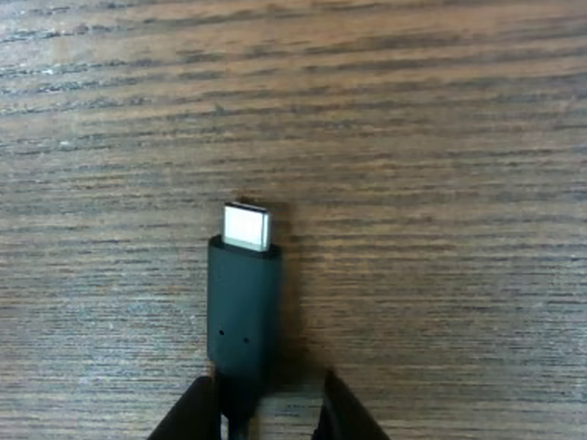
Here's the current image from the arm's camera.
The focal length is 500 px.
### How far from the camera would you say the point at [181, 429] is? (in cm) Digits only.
7.0

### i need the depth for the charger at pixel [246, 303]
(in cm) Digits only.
8.4

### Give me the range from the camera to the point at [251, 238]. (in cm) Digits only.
8.1

